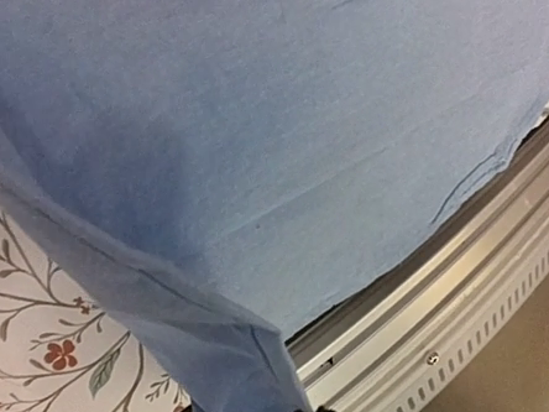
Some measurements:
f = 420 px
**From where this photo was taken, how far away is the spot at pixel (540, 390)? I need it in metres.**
0.422 metres from the camera.

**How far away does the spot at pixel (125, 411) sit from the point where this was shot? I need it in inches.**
7.3 inches, roughly.

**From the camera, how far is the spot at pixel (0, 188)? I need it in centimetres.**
It's 13.6 centimetres away.

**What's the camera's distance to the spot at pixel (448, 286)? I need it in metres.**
It's 0.266 metres away.

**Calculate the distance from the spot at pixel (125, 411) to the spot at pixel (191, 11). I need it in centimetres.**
About 18.4 centimetres, straight-line.

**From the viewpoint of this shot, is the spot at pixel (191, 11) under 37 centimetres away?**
yes

